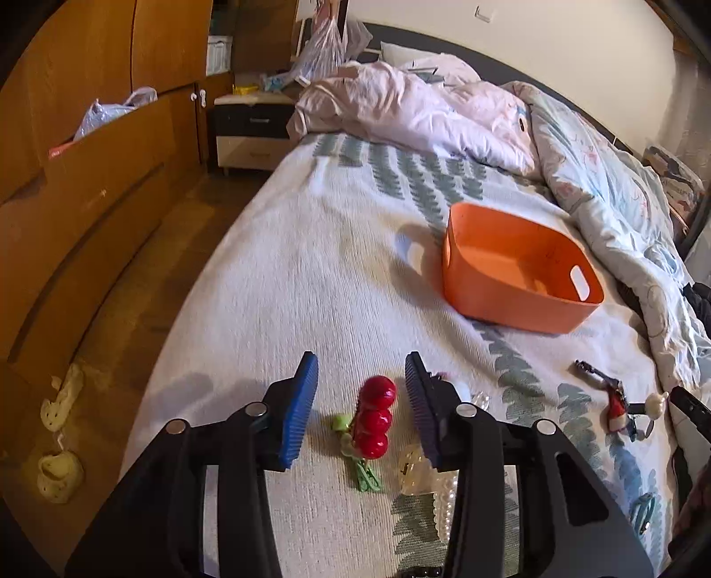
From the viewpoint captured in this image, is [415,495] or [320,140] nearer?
[415,495]

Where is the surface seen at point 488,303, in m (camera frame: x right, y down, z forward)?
(0.125, 0.012, 0.242)

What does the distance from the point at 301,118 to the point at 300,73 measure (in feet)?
1.162

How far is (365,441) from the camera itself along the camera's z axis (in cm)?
12.7

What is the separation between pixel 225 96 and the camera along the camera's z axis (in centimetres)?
95.1

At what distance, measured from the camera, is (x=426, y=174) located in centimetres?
49.0

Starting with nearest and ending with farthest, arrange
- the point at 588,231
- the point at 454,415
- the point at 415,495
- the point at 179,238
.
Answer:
the point at 454,415
the point at 415,495
the point at 588,231
the point at 179,238

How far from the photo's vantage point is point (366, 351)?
216 millimetres

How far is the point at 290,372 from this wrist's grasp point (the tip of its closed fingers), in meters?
0.084

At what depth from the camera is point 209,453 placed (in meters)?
0.060

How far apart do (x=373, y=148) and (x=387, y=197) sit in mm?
241

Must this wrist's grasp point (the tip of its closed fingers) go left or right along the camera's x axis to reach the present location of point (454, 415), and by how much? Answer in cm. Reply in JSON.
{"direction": "right", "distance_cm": 2.9}

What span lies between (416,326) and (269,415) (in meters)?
0.190

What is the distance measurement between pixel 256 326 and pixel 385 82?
629 millimetres

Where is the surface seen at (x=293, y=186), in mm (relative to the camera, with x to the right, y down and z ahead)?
(-99, -162, 401)

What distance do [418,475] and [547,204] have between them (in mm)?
646

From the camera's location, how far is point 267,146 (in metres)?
1.078

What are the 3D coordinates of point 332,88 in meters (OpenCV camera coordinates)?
(-0.063, -0.512, 0.561)

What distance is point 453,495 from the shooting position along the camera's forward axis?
0.125m

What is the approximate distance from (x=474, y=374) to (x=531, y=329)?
0.323 feet

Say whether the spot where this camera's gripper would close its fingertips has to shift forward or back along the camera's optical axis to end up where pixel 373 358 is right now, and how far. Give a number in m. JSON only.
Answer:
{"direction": "forward", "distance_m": 0.081}

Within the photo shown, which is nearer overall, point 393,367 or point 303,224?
point 393,367

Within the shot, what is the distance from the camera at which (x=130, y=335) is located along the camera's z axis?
58.8 cm

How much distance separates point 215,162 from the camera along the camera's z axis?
46.57 inches

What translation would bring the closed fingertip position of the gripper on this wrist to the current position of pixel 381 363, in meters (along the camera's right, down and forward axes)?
(0.019, 0.023, 0.080)

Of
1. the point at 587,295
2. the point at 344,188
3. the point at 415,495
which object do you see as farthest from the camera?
the point at 344,188

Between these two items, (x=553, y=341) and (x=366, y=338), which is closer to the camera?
(x=366, y=338)
